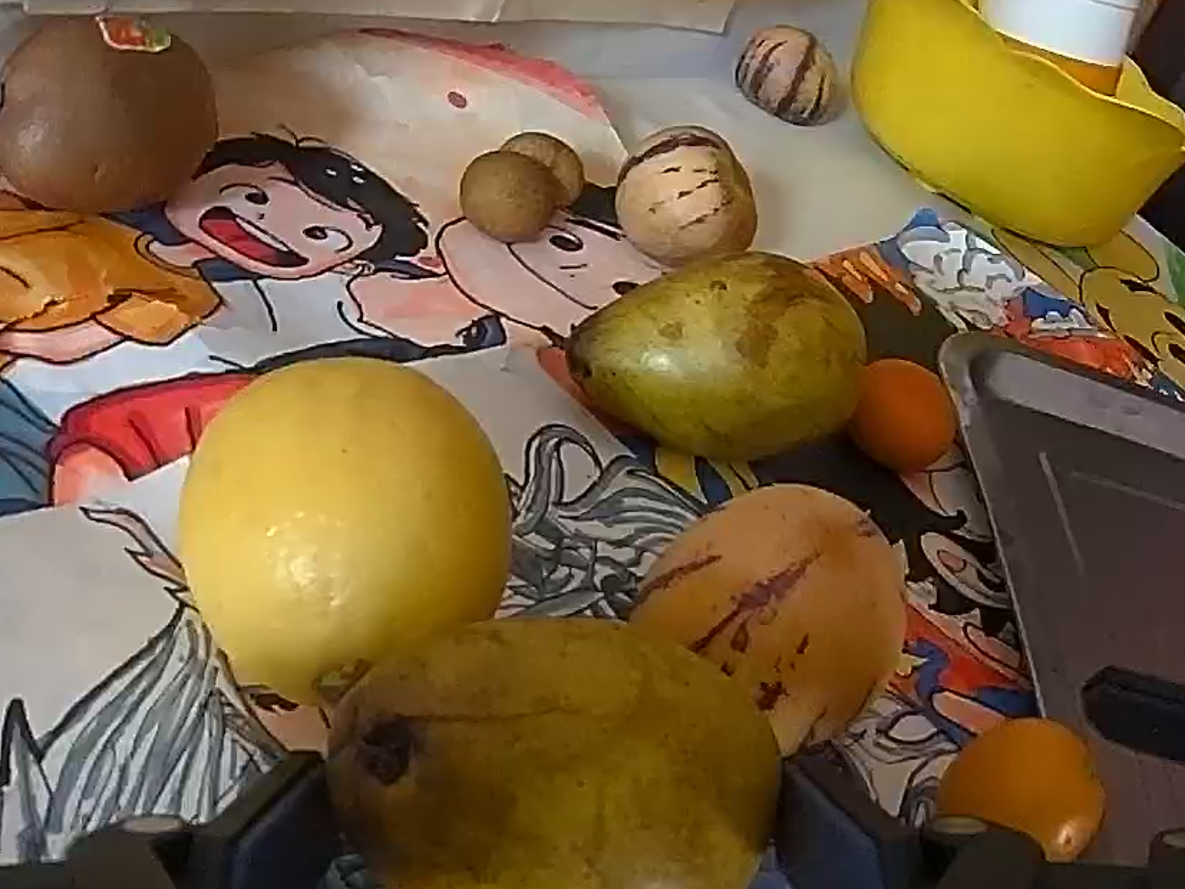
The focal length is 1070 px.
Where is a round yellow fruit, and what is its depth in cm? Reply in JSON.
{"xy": [343, 529], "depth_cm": 15.4}
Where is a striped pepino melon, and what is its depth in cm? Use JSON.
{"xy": [778, 608], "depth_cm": 17.6}
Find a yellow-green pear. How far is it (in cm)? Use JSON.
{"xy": [555, 795], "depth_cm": 12.4}
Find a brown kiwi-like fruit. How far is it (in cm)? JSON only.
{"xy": [104, 113], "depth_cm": 23.8}
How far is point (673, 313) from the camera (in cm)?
24.3
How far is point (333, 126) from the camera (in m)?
0.329
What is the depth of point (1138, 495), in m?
0.333
